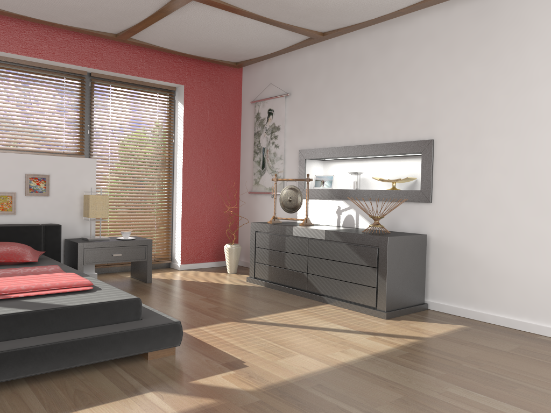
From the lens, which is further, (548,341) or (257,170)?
(257,170)

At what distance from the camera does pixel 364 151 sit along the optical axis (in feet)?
14.4

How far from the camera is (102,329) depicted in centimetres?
243

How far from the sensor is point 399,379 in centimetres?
235

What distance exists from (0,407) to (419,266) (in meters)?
2.92

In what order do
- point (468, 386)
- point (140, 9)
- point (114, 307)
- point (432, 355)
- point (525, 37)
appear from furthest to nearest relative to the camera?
point (140, 9), point (525, 37), point (432, 355), point (114, 307), point (468, 386)

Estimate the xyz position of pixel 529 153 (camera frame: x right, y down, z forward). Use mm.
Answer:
(1741, -364, 3275)

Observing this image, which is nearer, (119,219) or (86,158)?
(86,158)

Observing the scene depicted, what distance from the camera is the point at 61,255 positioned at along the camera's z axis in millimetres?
4360

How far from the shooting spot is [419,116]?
3944 mm

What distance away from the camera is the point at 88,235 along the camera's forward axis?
4.69m

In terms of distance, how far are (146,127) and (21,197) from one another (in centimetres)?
154

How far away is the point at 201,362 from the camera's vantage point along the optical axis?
2.52 metres

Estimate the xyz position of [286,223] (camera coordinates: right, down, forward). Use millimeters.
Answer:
(111, 170, 4781)

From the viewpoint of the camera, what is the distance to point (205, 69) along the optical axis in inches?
219

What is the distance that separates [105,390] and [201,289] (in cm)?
226

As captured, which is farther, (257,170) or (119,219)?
(257,170)

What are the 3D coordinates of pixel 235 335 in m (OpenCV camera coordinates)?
(-0.25, 0.81, 3.00)

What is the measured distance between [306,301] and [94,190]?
93.0 inches

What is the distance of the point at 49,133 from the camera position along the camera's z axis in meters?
4.69

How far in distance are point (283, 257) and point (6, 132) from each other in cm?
284

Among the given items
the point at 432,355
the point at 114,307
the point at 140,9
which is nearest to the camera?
the point at 114,307

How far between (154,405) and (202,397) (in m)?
0.21
